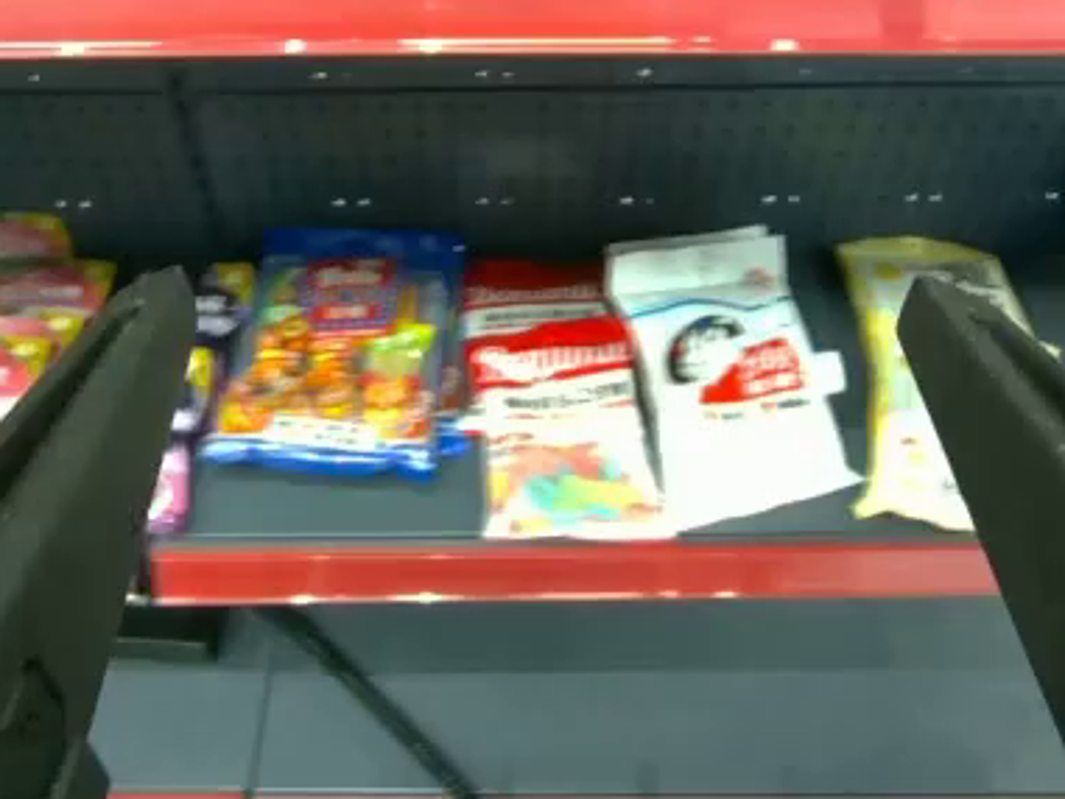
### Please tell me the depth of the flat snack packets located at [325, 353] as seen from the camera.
68.4cm.

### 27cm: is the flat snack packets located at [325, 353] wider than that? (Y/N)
N.

